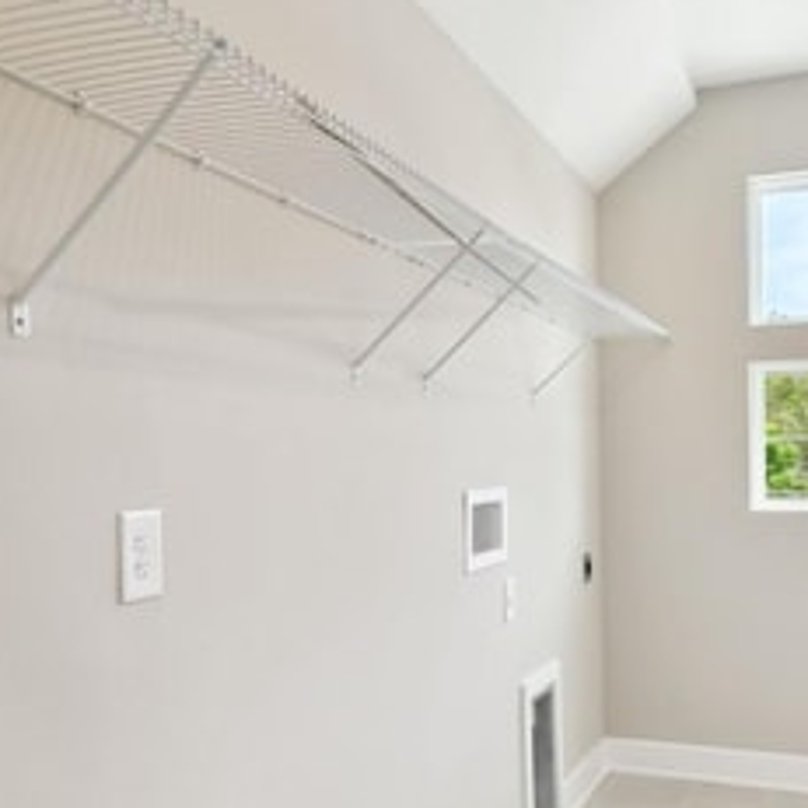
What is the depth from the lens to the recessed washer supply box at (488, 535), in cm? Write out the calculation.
Opposite edges: (484, 488), (486, 568)
Actual size across the view ≈ 22.9 cm
Apparent size = √((486 - 484)² + (568 - 488)²) = 80 px
Focal length ≈ 900 px
Depth = focal length · actual size / apparent size = 900 · 22.9 / 80 = 257.6 cm
